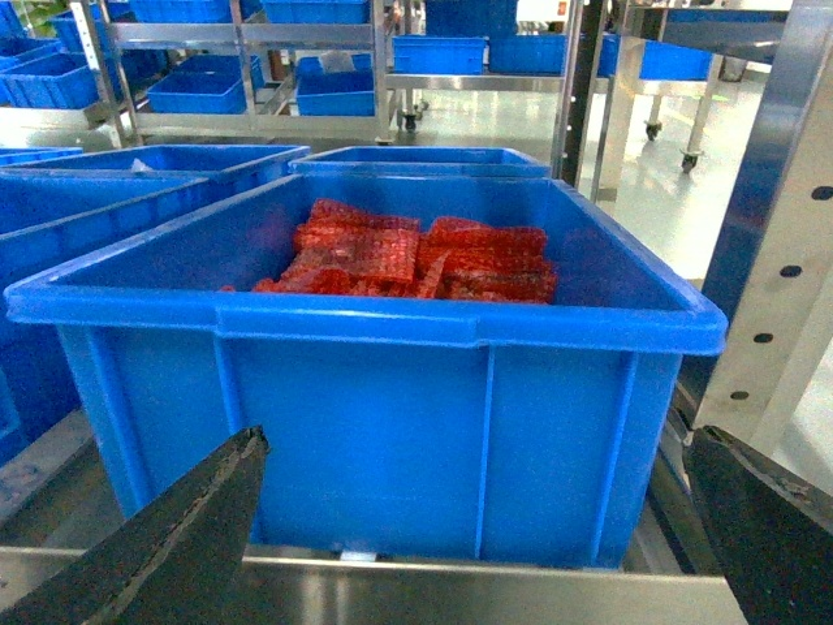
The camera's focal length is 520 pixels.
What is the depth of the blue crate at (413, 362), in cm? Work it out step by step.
Real size ≈ 30.5 cm
Opposite edges: (61, 337), (674, 381)
Apparent size = √((674 − 61)² + (381 − 337)²) = 615 px
Depth = focal length × real size ÷ apparent size = 520 × 30.5 ÷ 615 = 25.8 cm
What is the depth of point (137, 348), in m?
0.263
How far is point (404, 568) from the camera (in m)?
0.285
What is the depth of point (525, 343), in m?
0.235
